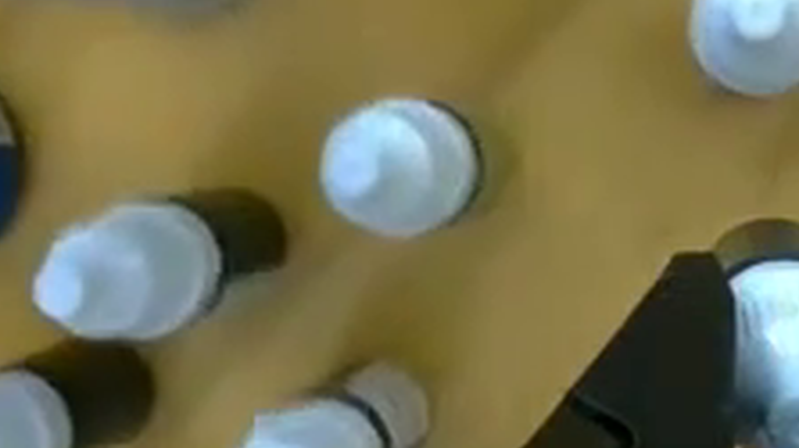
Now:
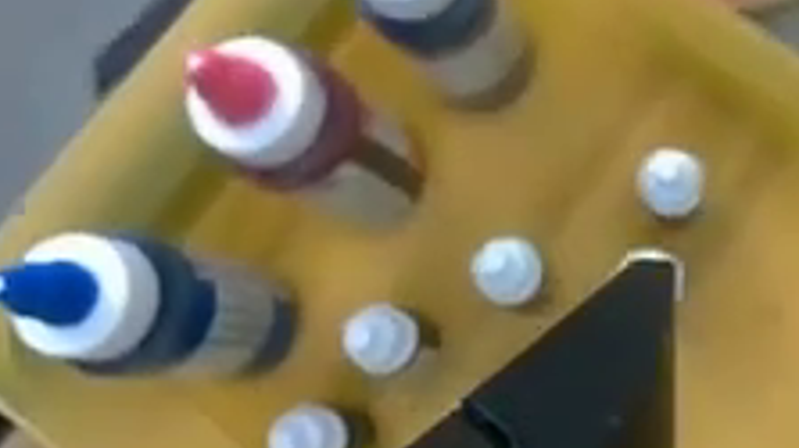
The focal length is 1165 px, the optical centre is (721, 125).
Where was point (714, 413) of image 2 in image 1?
hidden
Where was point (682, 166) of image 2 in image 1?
[786, 2]
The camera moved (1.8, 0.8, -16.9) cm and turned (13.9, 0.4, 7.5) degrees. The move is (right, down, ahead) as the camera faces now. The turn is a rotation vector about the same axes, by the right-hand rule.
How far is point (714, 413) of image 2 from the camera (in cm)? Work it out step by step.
In image 1: hidden, so can't triangulate
Depth by eye ≈ 33.7 cm
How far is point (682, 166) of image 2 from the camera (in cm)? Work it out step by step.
In image 1: (786, 2)
Lens distortion: small
Without the rotation = (786, 2) rotated by (-13.9, -0.4, -7.5) degrees = (780, 278)
Shift in y = 278 - 166 = 112 px
Pixels from centre = 278 - 125 = 153 px
Depth = (focal length × move down - pixels from centre × move ahead) / shift = (1165 × 0.8 - 153 × (-16.9)) / 112 = (932 - (-2585.7)) / 112 = 3517.7 / 112 = 31.4 cm
